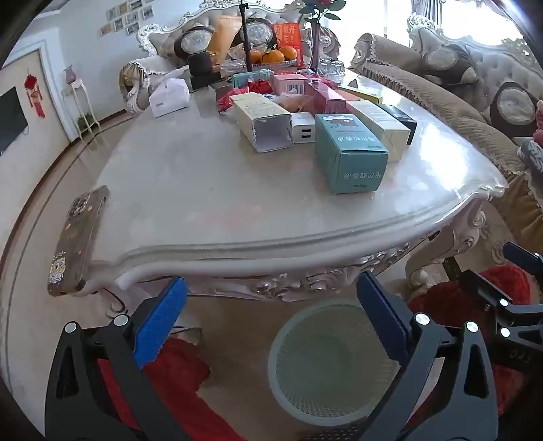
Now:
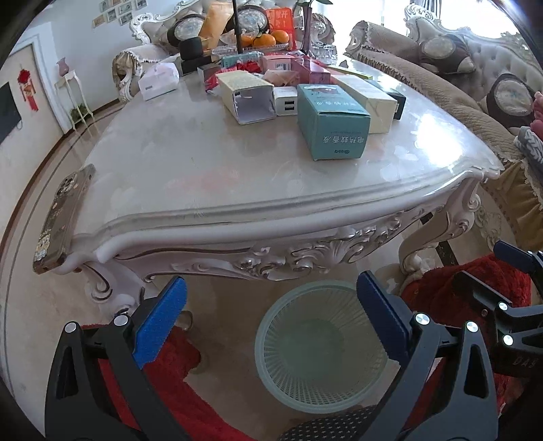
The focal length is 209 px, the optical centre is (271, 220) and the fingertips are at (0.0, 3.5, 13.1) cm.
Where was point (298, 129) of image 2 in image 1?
[315, 159]
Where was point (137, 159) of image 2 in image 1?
[153, 186]
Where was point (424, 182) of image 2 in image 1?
[434, 212]
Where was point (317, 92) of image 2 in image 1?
[336, 124]
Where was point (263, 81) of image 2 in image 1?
[279, 107]
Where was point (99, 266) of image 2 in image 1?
[118, 290]
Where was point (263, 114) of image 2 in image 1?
[281, 142]
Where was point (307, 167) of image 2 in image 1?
[327, 201]
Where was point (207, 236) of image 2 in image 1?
[231, 268]
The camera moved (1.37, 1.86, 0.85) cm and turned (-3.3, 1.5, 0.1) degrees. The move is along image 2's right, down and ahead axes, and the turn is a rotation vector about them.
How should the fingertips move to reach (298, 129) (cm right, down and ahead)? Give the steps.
In image 1: (315, 159)
Lens distortion: too large to triangulate
Depth: about 21.5 cm
Right of the camera: about 3.0 cm
Down from the camera: about -10.1 cm
From the fingertips = (right, down, depth) - fingertips = (3.0, -10.1, 21.5) - (0.0, 3.5, 13.1) = (3.0, -13.6, 8.4) cm
Would closing now pinch that exact spot? no
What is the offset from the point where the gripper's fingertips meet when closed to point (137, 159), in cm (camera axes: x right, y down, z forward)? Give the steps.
In image 1: (153, 186)
Lens distortion: too large to triangulate
Depth: about 20.6 cm
Right of the camera: about -16.1 cm
Down from the camera: about -7.3 cm
From the fingertips = (right, down, depth) - fingertips = (-16.1, -7.3, 20.6) - (0.0, 3.5, 13.1) = (-16.1, -10.8, 7.5) cm
Would closing now pinch that exact spot? no
